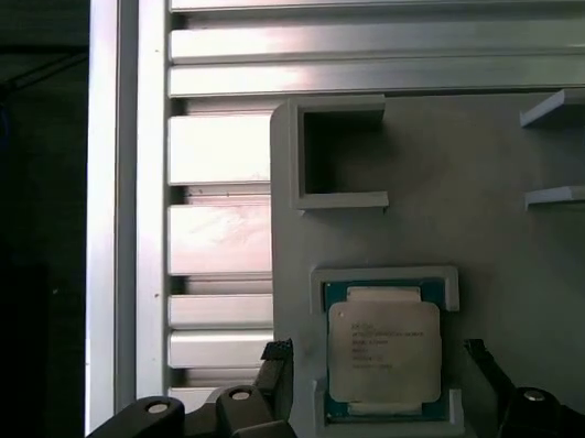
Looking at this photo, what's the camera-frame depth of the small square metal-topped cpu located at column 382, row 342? Approximately 166 mm
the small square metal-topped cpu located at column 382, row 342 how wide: Approximately 43 mm
